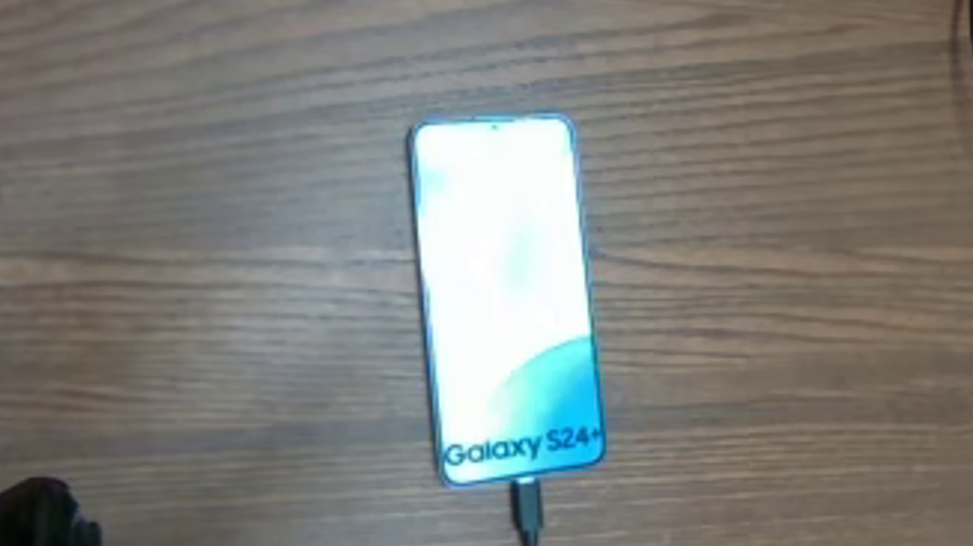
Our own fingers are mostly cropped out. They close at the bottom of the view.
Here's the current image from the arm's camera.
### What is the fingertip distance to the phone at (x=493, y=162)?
342mm

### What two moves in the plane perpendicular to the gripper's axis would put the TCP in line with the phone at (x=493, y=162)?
30mm left, then 106mm down

